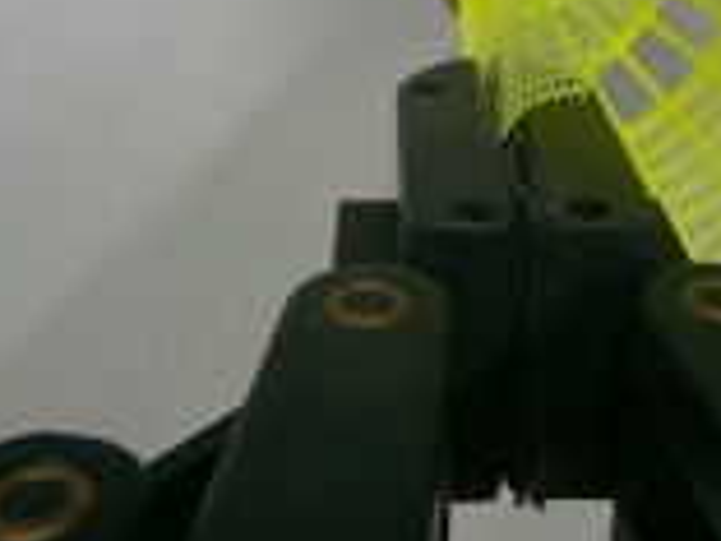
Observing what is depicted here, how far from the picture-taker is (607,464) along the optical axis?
0.089 m

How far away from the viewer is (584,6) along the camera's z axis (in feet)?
0.333

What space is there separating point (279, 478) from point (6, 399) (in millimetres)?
130

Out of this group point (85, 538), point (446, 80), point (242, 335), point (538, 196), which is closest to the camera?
point (85, 538)

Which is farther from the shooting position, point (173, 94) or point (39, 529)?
point (173, 94)

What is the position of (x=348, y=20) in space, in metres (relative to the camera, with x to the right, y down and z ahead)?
(-0.002, -0.046, 0.181)

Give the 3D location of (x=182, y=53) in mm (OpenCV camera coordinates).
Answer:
(-32, -40, 182)

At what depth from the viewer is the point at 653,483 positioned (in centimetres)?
8.2

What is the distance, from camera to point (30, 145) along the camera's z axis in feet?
0.596

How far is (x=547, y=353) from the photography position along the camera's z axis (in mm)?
87

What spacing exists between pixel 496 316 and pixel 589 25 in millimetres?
34

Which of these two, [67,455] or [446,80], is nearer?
[67,455]

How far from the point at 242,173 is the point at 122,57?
3.1 centimetres

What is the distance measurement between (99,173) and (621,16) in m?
0.110

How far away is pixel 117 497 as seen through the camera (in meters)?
0.064

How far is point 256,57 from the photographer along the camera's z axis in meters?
0.181

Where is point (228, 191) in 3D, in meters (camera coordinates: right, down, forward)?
(-0.023, -0.014, 0.180)

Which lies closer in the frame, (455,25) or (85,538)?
(85,538)

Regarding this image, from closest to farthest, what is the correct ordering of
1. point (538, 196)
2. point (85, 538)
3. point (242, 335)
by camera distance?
point (85, 538) < point (538, 196) < point (242, 335)

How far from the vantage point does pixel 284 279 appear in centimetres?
18.0

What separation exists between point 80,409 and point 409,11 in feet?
0.300

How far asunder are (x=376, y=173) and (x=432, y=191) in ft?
0.295

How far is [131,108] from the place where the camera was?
18.1 centimetres
